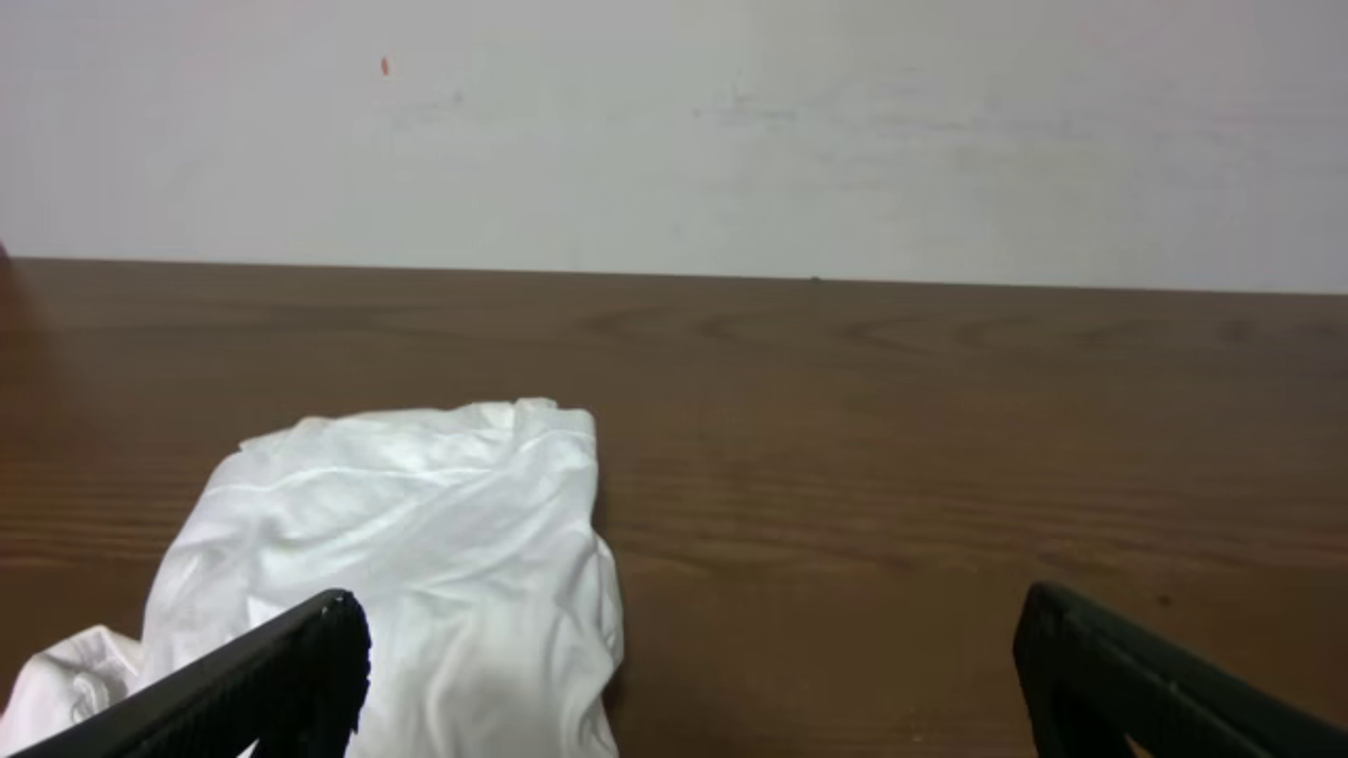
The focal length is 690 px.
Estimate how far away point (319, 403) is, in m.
0.425
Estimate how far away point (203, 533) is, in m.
0.266
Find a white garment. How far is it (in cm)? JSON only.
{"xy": [405, 506], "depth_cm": 28.0}
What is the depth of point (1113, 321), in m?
0.582
